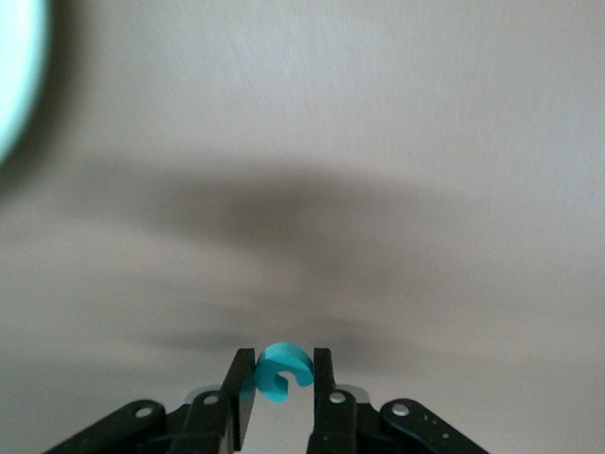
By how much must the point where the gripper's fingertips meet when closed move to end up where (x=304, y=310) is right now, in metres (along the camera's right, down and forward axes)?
(0.010, -0.022, 0.021)

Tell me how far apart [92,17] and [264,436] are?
0.22 m

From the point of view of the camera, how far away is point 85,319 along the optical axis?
0.18 meters

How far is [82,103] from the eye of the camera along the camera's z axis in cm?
15.1

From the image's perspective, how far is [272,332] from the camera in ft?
0.62

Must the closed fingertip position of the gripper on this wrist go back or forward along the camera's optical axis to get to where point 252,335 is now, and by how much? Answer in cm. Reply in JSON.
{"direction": "forward", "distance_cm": 2.4}

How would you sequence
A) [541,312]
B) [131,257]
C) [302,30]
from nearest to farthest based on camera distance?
[302,30]
[131,257]
[541,312]

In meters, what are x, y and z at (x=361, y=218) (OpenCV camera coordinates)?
(0.026, -0.006, 0.173)

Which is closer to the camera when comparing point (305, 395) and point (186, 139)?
point (186, 139)

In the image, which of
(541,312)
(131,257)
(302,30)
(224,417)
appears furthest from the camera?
(541,312)

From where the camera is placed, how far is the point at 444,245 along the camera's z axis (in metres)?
0.18

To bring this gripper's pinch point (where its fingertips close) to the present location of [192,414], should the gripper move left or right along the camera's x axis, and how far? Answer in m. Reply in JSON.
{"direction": "left", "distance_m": 0.023}

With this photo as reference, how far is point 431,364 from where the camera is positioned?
199 millimetres

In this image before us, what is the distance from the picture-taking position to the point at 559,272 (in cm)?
18.7

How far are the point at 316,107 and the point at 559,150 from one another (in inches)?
4.53

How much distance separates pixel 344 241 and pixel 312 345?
0.06 metres

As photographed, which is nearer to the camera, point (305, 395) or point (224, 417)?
point (224, 417)

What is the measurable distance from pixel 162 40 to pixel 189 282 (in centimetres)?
10.7

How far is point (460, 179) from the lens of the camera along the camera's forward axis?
17.0 centimetres

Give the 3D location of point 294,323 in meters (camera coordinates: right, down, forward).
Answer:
(-0.006, 0.047, 0.187)

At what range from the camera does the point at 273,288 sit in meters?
0.18

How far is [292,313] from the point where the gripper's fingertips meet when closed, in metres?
0.03

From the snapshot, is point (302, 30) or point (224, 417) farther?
point (302, 30)

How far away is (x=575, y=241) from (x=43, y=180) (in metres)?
0.25

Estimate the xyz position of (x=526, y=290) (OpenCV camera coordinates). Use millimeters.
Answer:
(115, 31, 189)

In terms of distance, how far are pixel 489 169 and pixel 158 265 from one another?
0.532ft

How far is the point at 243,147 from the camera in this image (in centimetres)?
16.1
